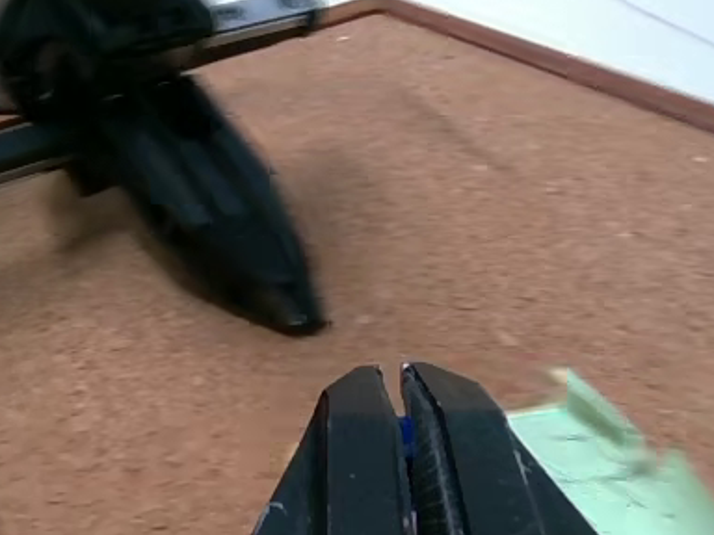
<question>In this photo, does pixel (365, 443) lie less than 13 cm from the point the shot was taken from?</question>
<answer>yes</answer>
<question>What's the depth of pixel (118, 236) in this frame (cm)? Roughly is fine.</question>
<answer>22</answer>
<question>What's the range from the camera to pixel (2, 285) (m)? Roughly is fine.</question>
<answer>0.20</answer>
